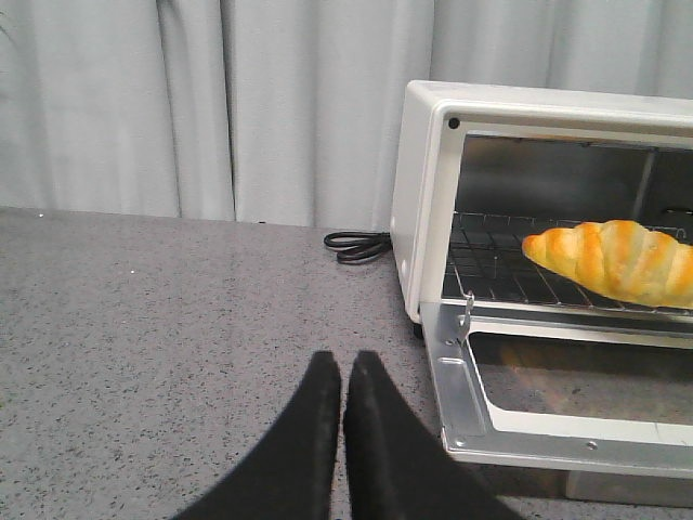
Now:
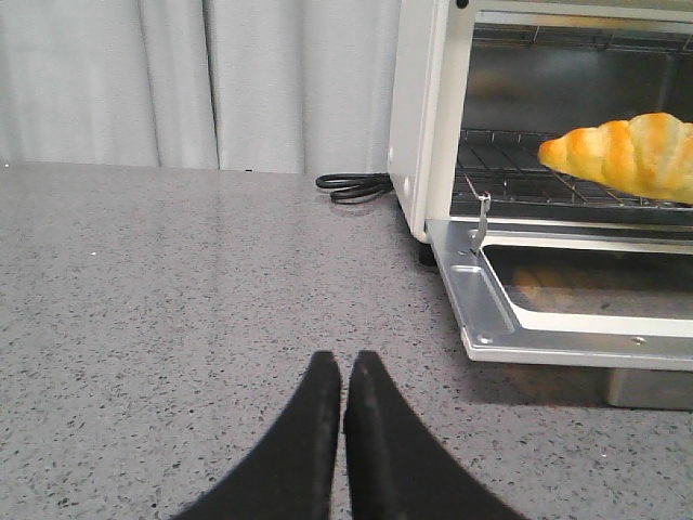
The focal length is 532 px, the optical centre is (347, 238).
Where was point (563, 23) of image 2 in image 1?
[544, 141]
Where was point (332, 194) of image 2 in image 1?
[339, 255]
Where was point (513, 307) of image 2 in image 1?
[489, 405]
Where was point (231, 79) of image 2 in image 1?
[248, 141]
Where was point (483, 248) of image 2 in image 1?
[469, 337]
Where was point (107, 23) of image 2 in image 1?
[137, 90]
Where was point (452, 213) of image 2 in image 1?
[443, 296]
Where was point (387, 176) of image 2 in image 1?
[389, 236]
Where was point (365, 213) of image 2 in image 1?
[368, 276]
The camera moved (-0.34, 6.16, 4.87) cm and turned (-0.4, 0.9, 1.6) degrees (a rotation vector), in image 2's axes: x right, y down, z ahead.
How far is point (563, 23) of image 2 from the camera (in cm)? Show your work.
In image 1: (544, 141)
Lens distortion: small
Corrected for the turn = (544, 141) rotated by (0.4, -0.9, -1.6) degrees = (532, 132)
Parallax in y = 132 - 23 = 109 px
Pixels from centre = 132 - 238 = -106 px
Depth = (focal length * move down - pixels from centre * move ahead) / parallax = (532 * 6.16 - (-106) * 4.87) / 109 = (3277.12 - (-516.22)) / 109 = 3793.34 / 109 = 34.8 cm
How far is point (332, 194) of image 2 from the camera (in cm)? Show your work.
In image 1: (339, 255)
Lens distortion: small
Corrected for the turn = (339, 255) rotated by (0.4, -0.9, -1.6) degrees = (331, 252)
Parallax in y = 252 - 194 = 58 px
Pixels from centre = 252 - 238 = 14 px
Depth = (focal length * move down - pixels from centre * move ahead) / parallax = (532 * 6.16 - 14 * 4.87) / 58 = (3277.12 - 68.18) / 58 = 3208.94 / 58 = 55.3 cm
